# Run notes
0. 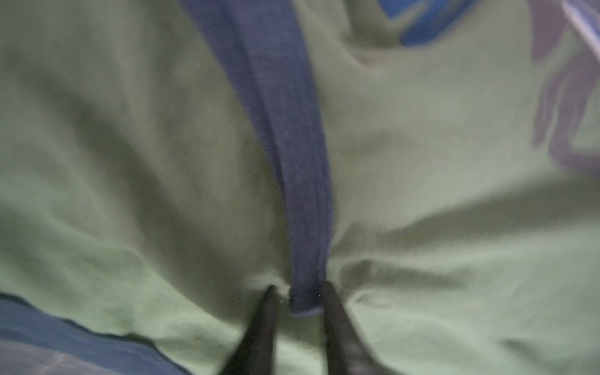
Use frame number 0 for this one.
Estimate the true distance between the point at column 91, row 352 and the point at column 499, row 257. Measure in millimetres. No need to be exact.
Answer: ~217 mm
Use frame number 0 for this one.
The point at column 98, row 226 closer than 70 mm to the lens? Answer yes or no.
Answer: no
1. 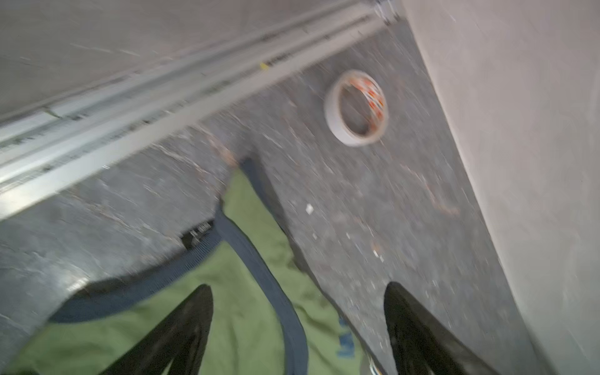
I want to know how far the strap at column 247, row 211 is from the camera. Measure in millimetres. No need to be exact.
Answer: ~239 mm
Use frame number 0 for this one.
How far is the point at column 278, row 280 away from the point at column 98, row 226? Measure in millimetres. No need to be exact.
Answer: ~89 mm
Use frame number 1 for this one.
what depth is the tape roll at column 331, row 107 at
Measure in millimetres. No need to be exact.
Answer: ~274 mm
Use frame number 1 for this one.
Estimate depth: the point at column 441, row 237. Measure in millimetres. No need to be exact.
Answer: ~384 mm
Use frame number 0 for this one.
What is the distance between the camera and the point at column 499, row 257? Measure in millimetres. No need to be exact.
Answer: ~98 mm
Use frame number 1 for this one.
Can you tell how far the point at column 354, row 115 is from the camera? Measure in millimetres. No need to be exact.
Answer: ~309 mm
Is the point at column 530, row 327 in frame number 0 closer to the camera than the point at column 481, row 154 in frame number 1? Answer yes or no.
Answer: yes
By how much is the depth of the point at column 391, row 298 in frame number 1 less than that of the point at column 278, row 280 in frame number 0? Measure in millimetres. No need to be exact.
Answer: 23 mm
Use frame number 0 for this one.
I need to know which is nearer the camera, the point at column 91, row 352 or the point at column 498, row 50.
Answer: the point at column 498, row 50
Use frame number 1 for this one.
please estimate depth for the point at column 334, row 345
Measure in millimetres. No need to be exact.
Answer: ~279 mm
